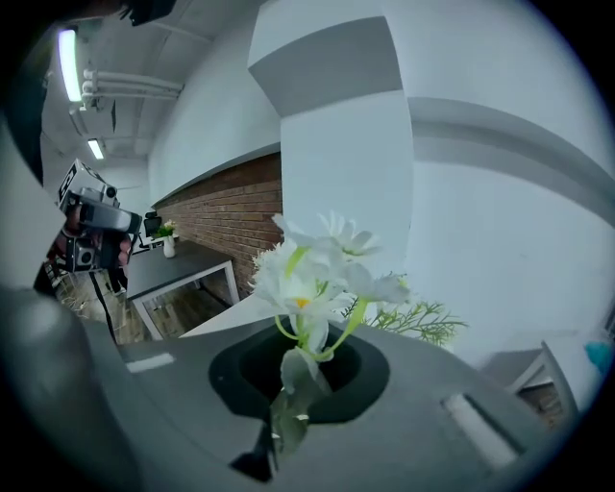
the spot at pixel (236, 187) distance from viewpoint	93.3 centimetres
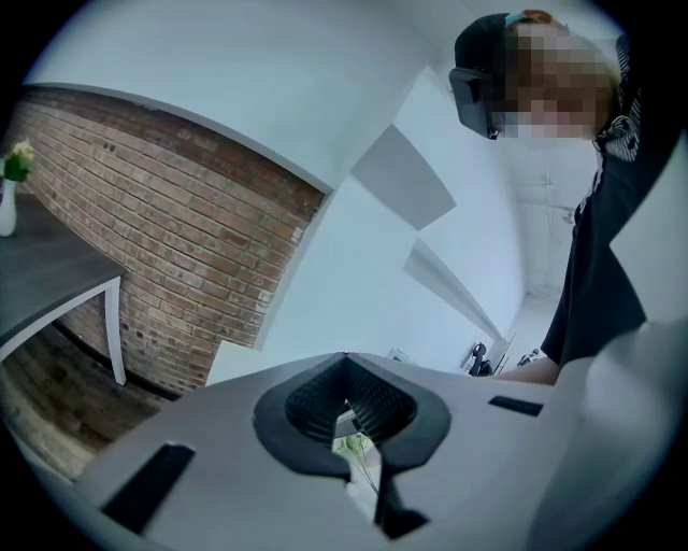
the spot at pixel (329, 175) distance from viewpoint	54.2 centimetres
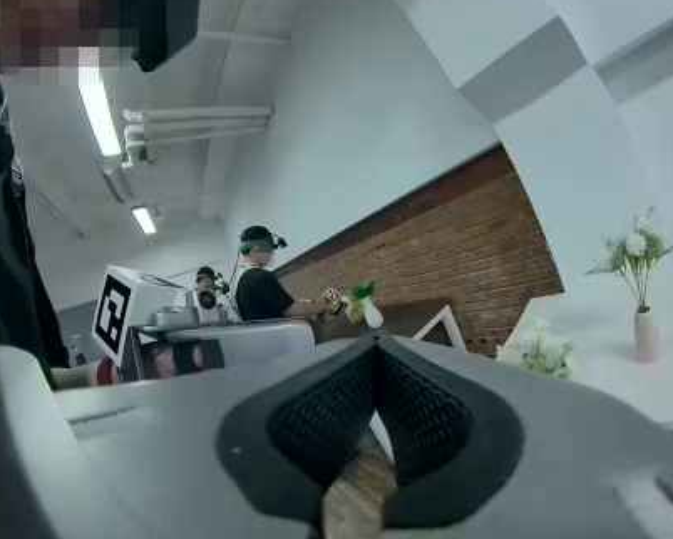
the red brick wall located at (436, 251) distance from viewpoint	143.9 centimetres
